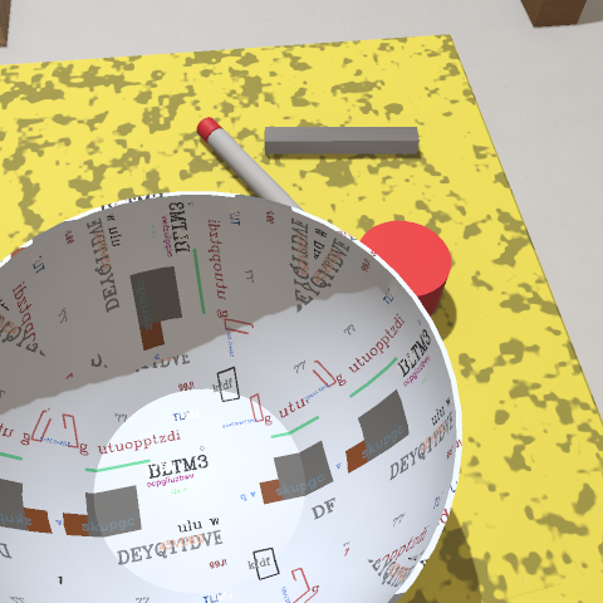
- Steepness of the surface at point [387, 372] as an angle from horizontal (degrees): 63
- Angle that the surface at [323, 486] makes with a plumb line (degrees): 46
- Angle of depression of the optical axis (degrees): 56
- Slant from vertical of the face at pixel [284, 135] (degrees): 88
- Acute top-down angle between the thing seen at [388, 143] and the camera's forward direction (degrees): 83
